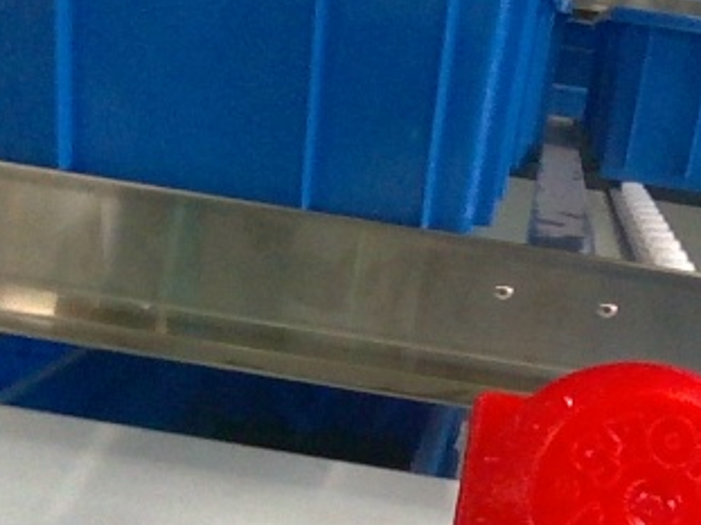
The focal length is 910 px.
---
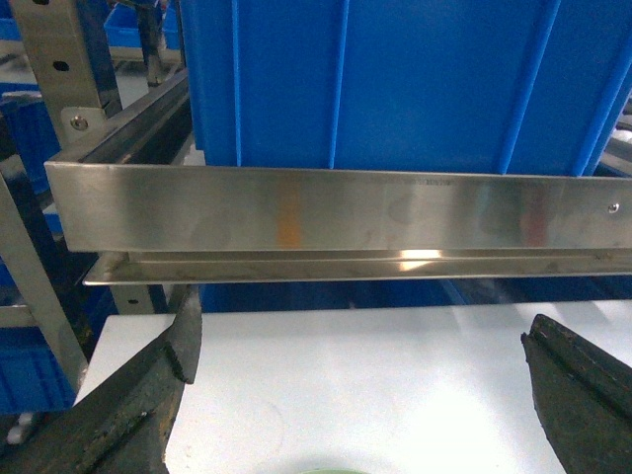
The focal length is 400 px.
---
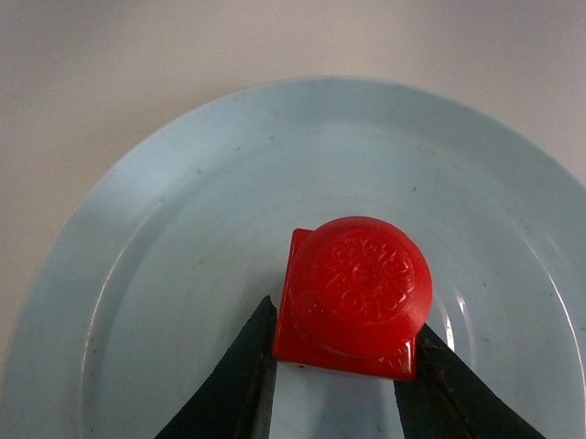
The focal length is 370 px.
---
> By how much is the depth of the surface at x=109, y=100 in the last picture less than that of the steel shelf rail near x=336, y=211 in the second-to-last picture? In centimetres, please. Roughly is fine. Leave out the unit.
14
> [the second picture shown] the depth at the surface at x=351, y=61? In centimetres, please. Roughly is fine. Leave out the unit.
26
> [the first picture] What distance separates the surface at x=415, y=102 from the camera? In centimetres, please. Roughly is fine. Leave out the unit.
48
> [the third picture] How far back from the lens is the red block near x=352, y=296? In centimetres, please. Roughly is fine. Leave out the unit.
7
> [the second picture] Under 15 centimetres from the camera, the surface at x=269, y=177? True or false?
false
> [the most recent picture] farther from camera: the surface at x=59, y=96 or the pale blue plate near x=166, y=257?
surface at x=59, y=96
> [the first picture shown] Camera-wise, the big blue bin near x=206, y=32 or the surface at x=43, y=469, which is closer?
big blue bin near x=206, y=32
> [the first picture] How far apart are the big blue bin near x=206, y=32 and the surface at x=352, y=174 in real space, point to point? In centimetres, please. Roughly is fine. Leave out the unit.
10
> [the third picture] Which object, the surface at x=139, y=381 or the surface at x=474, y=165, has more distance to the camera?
surface at x=474, y=165
